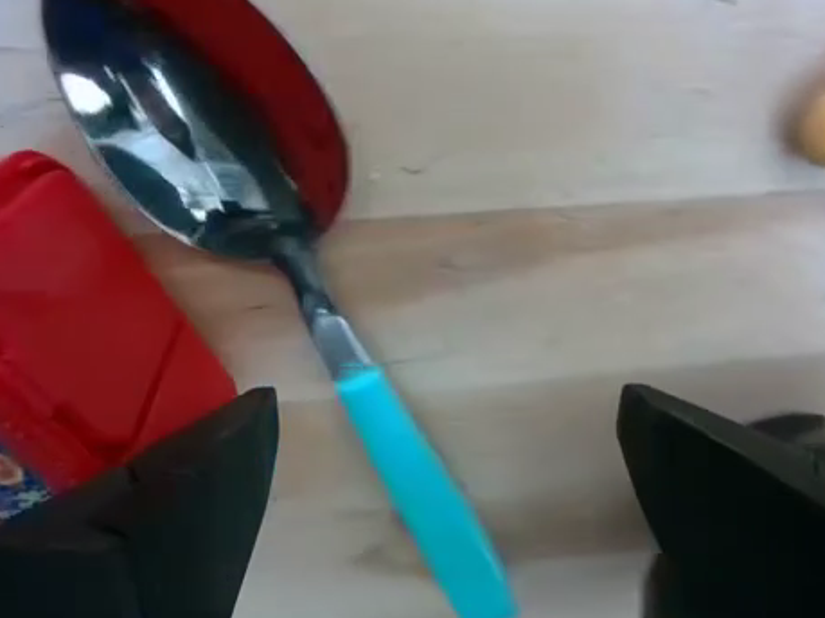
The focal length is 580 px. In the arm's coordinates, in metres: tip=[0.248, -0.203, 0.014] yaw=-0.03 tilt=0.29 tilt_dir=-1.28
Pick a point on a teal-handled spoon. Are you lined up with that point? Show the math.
Teal-handled spoon: at (358, 401)
Where the gripper would land: (430, 319)
Error right in the image ≈ -0.018 m
Error up in the image ≈ -0.015 m
Image right, in the arm's axes = (cos(yaw), sin(yaw)) = (cos(-0.03), sin(-0.03)) = (1.000, -0.030)
Image up, in the arm's axes = (-sin(yaw), cos(yaw)) = (0.030, 1.000)
Move = error right × image right + error up × image up = -0.018 × (1.000, -0.030) + (-0.015) × (0.030, 1.000) = (-0.018, -0.014) m
Target = tip + move = (0.248, -0.203) + (-0.018, -0.014) = (0.230, -0.217) m
Length of the move = √((-0.018)² + (-0.014)²) = 0.023 m
Lined up (within 0.02 m)? 0.023 ≥ 0.02, so no
